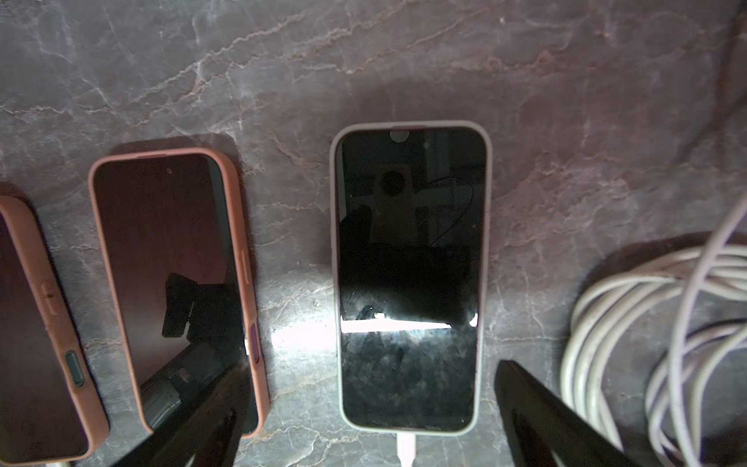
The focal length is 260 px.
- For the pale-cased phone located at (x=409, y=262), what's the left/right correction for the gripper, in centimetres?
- 1.9 centimetres right
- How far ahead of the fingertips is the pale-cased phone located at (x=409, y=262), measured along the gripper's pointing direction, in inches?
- Approximately 1.9 inches
